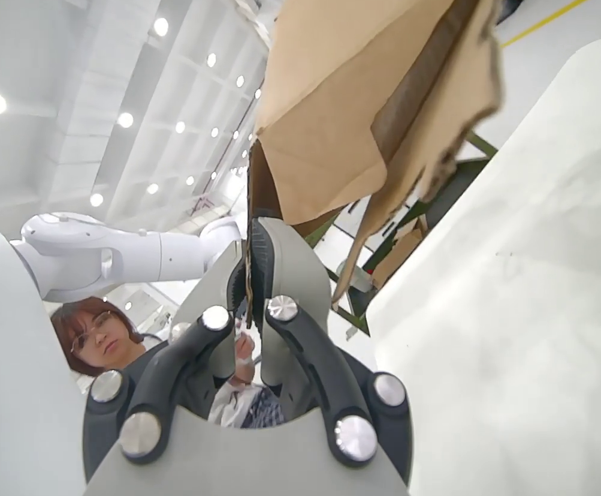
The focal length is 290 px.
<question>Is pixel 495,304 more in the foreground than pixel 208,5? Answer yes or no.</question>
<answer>Yes</answer>
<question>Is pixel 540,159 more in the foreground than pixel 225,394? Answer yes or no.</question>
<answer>Yes</answer>
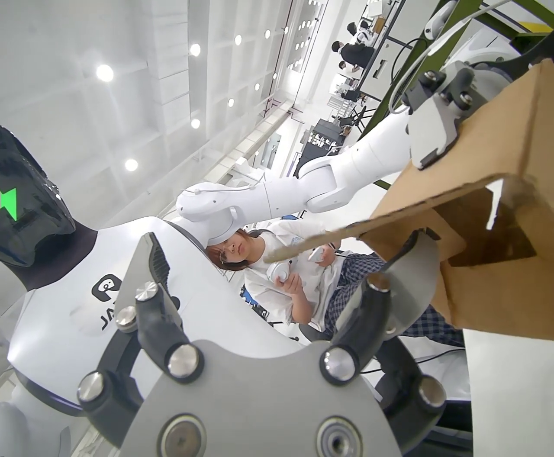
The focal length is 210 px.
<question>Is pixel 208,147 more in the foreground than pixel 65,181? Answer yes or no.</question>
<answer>No</answer>
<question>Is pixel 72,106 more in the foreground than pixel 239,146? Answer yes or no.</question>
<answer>Yes</answer>
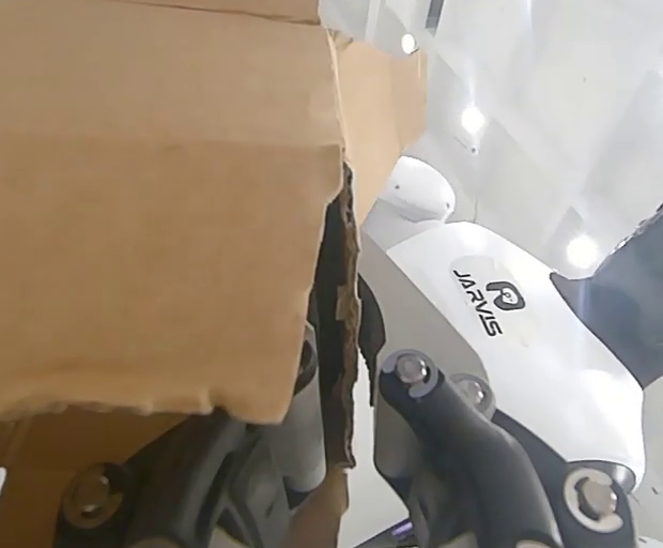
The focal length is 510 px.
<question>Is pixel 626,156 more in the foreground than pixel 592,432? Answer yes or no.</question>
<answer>No</answer>
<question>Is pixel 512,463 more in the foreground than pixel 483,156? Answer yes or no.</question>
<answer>Yes</answer>
